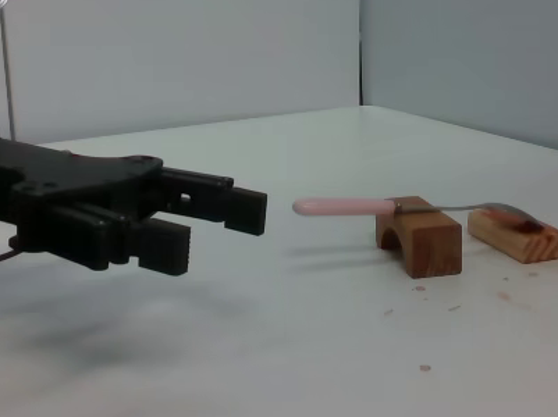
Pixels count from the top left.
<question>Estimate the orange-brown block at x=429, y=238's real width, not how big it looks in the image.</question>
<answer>approximately 3.4cm</answer>
